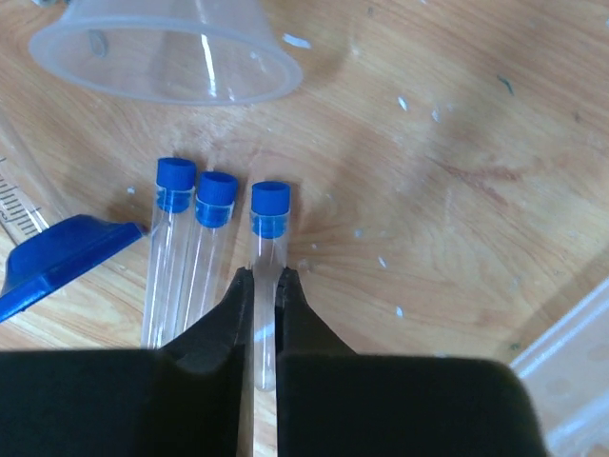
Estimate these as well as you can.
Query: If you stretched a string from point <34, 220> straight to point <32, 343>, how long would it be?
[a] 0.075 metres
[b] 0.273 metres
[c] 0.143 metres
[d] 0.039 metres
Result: a
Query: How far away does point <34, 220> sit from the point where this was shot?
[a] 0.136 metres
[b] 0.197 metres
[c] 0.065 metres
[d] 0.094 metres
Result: a
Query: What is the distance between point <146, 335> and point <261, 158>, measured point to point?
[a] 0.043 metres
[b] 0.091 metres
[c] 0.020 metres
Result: b
